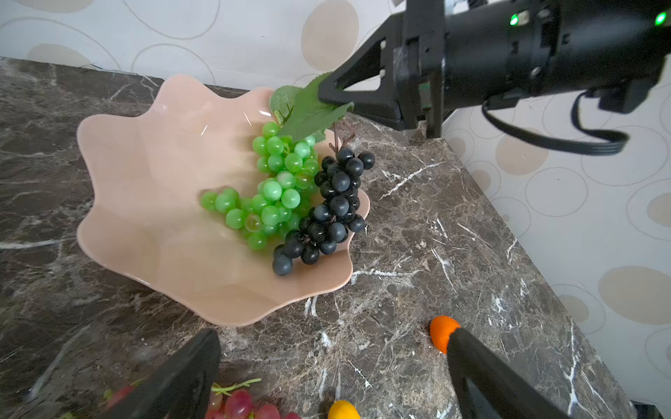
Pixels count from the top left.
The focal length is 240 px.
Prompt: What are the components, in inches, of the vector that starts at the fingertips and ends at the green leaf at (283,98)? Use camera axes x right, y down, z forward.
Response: -2.1, -6.5, 6.5

